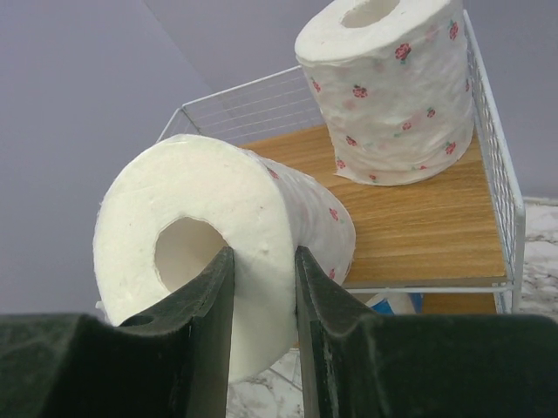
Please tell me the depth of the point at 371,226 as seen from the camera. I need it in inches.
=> 10.1 inches
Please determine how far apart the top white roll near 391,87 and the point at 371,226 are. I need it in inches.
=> 3.9 inches
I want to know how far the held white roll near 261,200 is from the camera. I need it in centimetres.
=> 13.7 centimetres
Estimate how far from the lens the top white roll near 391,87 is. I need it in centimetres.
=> 20.6 centimetres
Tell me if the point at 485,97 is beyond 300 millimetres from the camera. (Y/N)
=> N
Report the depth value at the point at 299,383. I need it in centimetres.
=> 62.6 centimetres
